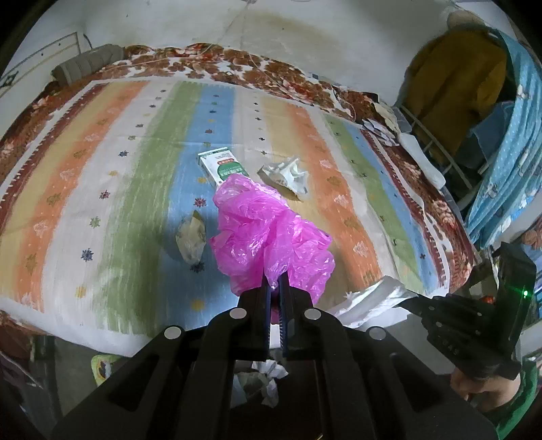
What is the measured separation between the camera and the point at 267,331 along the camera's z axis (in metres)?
0.071

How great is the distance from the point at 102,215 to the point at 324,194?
0.479 m

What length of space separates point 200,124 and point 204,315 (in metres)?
0.464

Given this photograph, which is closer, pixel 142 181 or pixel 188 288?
pixel 188 288

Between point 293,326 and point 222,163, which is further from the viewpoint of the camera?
point 222,163

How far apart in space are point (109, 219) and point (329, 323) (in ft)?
1.183

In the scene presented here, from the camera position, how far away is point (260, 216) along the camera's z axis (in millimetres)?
137

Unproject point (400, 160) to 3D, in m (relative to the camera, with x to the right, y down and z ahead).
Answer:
(0.639, -0.318, 0.876)

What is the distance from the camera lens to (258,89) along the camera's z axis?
754 mm

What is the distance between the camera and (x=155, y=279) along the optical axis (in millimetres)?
256

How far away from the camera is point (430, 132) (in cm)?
91.3

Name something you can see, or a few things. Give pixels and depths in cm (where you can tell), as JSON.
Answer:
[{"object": "crumpled pink plastic bag", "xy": [267, 237], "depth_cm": 13.2}, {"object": "brownish crumple", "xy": [191, 242], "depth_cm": 27.7}, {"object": "folded grey cloth", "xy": [88, 62]}, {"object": "floral blanket", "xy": [450, 216], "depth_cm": 67.8}, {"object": "green-and-white box", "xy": [220, 166], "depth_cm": 39.0}]

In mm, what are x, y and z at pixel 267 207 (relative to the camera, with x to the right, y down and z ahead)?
(-4, -11, 142)

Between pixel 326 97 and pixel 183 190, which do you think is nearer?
pixel 183 190

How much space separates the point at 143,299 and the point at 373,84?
1.542m

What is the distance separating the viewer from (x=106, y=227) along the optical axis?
26.0 centimetres

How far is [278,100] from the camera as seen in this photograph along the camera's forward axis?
2.447 ft

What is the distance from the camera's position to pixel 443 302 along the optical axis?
161 millimetres
